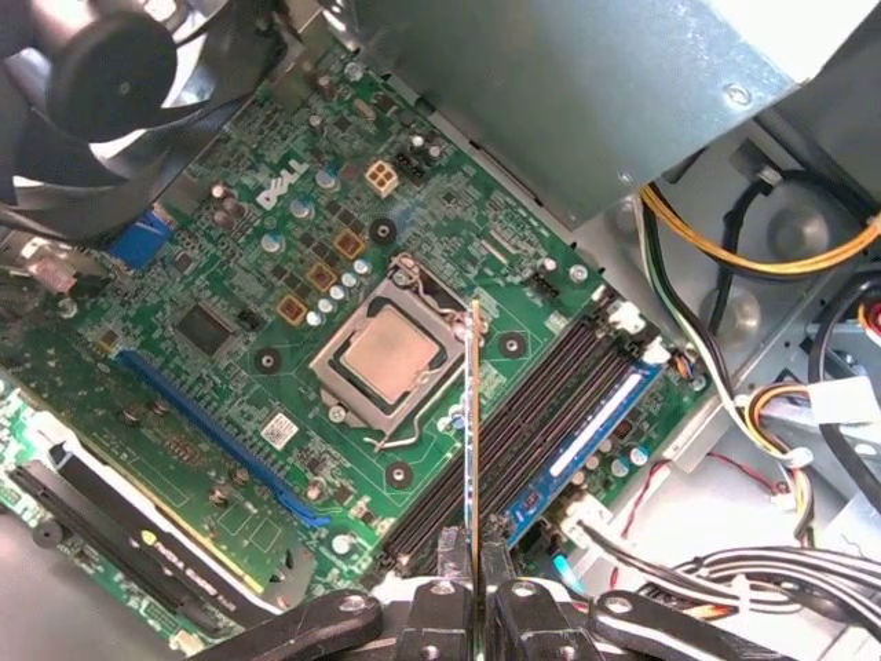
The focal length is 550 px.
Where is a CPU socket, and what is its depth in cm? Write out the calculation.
Position in the image: (393, 351)
Edges: (344, 406), (446, 288)
Apparent size = sqrt((446 - 344)^2 + (406 - 288)^2) = 156 px
Physical size: about 6.7 cm
Depth = focal length * physical size / apparent size = 550 * 6.7 / 156 = 23.6 cm
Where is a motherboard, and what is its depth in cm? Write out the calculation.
Position in the image: (255, 371)
Edges: (146, 581), (517, 199)
Apparent size = sqrt((517 - 146)^2 + (581 - 199)^2) = 533 px
Physical size: about 22.5 cm
Depth = focal length * physical size / apparent size = 550 * 22.5 / 533 = 23.2 cm
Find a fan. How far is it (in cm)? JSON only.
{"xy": [90, 65], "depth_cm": 12.5}
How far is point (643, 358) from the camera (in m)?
0.227
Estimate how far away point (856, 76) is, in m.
0.202
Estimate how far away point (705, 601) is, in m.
0.190
